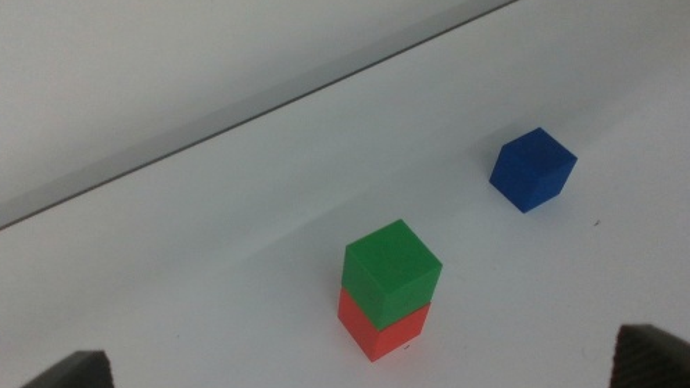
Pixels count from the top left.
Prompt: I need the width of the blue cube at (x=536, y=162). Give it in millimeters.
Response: 69 millimeters

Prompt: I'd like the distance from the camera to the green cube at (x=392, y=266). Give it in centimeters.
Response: 42.8 centimeters

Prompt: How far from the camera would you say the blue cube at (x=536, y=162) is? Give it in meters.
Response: 0.583 meters

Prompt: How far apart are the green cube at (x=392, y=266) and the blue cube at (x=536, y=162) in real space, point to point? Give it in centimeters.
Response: 23.1 centimeters

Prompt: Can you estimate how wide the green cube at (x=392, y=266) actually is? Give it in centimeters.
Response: 6.5 centimeters

